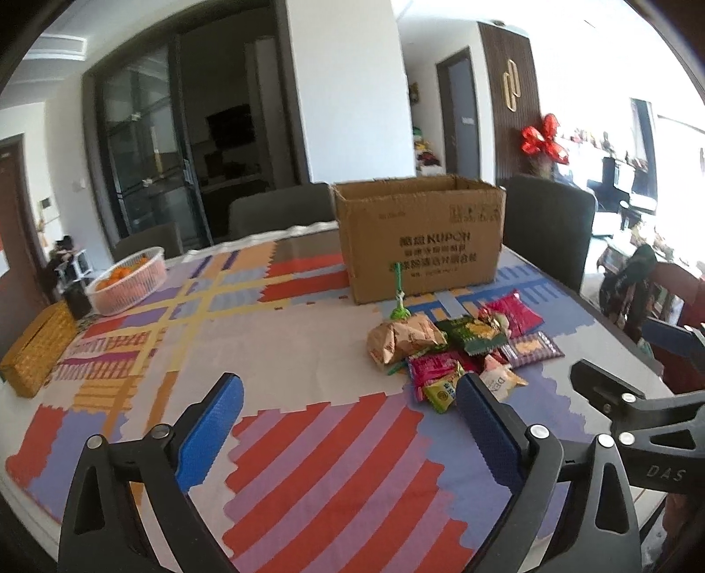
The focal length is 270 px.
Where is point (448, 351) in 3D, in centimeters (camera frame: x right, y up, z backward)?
(10.4, -5.5, -26.7)

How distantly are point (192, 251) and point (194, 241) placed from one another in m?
1.035

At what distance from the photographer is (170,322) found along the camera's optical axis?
408 millimetres

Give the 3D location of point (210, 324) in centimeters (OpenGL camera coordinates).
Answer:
(-22.0, -3.9, -38.9)

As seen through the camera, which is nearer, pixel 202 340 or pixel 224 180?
pixel 202 340

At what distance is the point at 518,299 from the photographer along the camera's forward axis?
0.299 metres

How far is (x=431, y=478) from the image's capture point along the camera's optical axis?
0.559 feet

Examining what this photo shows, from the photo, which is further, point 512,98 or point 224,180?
point 224,180

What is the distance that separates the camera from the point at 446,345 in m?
0.276

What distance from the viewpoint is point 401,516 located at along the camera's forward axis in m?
0.148

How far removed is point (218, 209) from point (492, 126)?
3349 millimetres

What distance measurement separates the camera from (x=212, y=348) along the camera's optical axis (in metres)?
0.337

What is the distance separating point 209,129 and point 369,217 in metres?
3.805

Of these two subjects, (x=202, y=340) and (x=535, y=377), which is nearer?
(x=535, y=377)

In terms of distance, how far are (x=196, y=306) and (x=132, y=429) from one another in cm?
27.1

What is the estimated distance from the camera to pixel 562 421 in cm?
17.7

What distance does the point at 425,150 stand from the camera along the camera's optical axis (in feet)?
11.195
